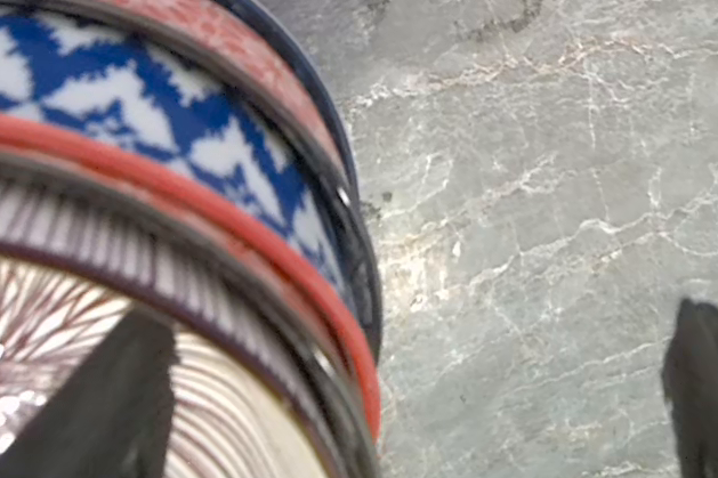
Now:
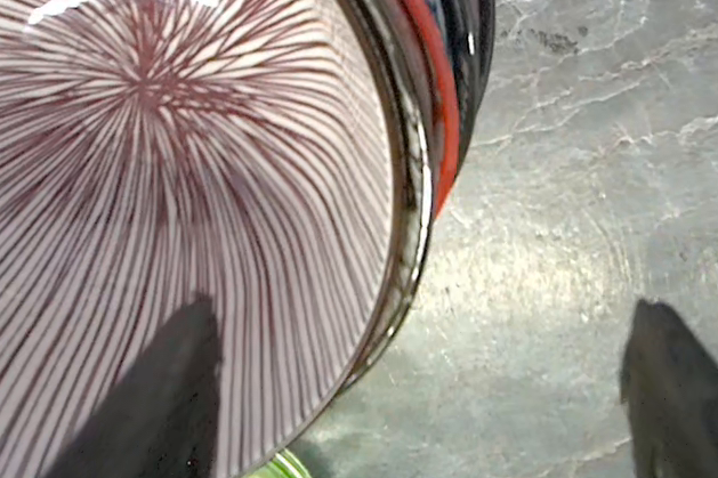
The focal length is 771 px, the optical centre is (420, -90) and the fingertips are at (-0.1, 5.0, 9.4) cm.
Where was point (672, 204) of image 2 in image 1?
[457, 352]
